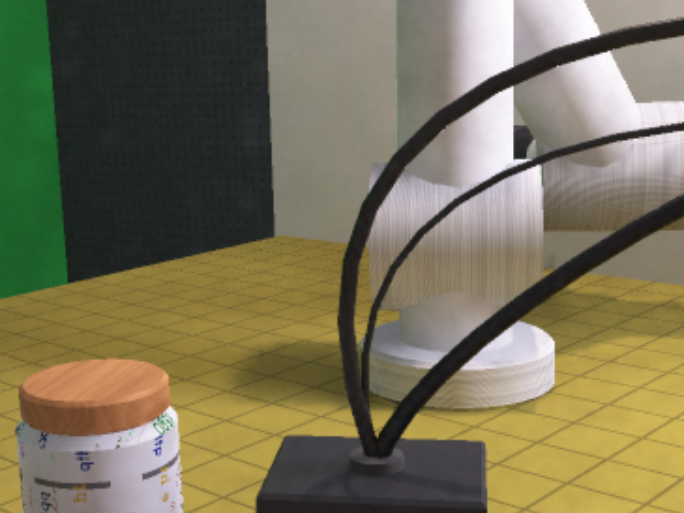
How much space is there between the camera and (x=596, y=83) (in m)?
0.886

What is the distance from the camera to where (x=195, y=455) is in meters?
0.705

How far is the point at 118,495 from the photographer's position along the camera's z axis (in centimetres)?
45.5

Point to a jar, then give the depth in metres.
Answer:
(102, 504), 0.454 metres

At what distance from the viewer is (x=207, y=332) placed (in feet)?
3.290

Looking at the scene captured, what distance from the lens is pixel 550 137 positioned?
36.22 inches

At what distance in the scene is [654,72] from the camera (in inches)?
44.17

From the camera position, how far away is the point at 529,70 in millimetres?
444

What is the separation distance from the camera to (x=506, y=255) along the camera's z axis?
2.527 ft
